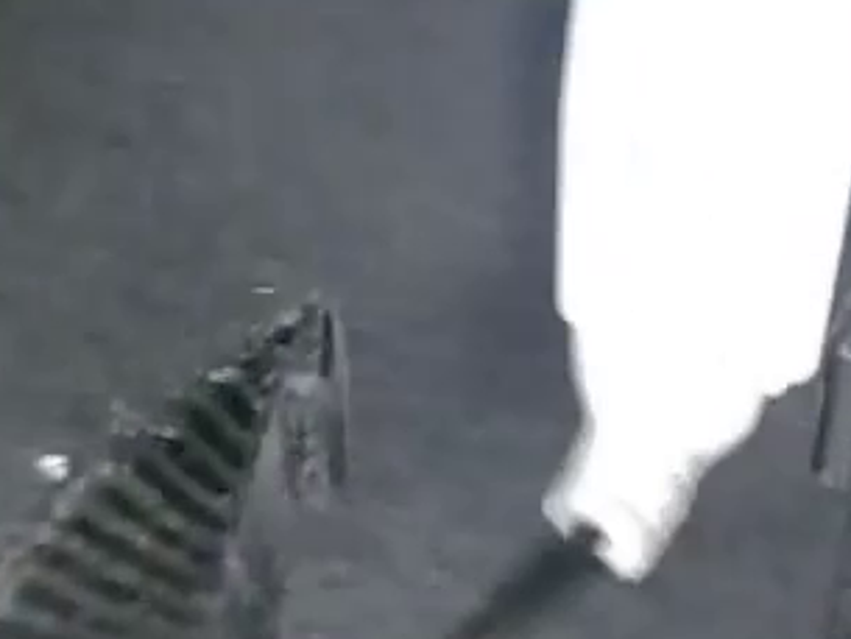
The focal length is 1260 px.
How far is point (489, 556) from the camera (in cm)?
20.6
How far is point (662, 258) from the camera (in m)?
0.15
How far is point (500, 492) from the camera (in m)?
0.20
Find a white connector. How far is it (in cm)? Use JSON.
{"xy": [704, 219], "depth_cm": 14.7}
